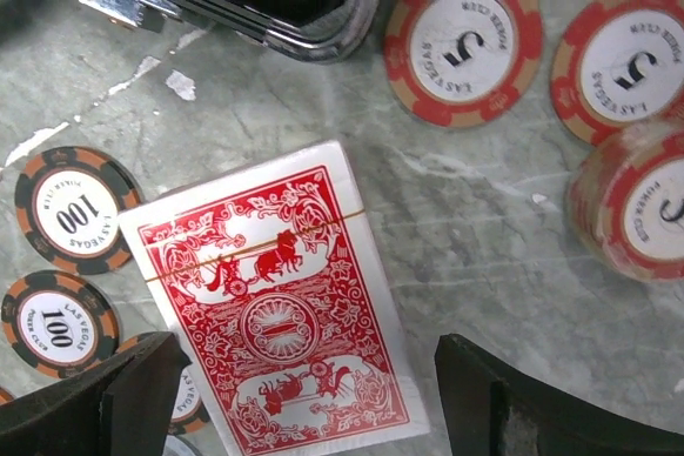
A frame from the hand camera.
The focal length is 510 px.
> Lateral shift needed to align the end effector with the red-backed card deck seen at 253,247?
13 mm to the left
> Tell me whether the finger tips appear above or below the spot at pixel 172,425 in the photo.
above
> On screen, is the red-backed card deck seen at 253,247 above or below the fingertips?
above
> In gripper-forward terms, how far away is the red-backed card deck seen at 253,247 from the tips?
8 mm
